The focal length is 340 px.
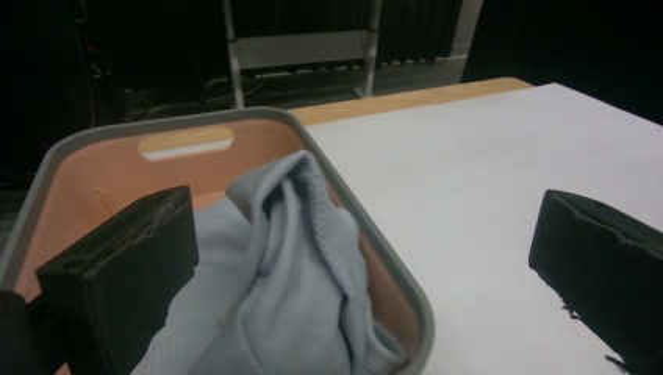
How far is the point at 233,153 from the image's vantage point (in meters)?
0.337

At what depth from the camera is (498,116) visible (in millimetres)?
538

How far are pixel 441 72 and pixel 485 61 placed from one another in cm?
100.1

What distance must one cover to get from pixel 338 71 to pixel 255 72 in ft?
1.928

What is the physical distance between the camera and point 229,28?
5.043 feet

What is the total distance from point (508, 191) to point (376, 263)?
0.258 metres

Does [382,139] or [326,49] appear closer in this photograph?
[382,139]

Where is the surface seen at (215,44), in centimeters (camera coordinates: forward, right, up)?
(188.4, -65.1, 80.1)

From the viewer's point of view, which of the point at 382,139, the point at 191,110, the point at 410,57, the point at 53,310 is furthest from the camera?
the point at 410,57

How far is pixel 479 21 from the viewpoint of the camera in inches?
59.70

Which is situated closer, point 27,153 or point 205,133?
point 205,133

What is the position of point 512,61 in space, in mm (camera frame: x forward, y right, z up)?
(1386, 741, 520)

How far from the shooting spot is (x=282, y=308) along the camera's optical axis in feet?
0.448

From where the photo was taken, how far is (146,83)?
1710 millimetres

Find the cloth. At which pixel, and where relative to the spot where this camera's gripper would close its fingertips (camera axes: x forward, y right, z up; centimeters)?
[297,274], offset (3.2, -2.4, -2.9)

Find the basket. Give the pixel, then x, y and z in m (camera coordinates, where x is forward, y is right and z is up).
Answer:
(94, 147), at (0.281, -0.198, 0.034)

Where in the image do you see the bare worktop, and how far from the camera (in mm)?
(483,164), 425 mm

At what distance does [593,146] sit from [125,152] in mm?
579

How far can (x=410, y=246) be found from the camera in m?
0.313

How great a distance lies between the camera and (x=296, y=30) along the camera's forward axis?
6.370 ft
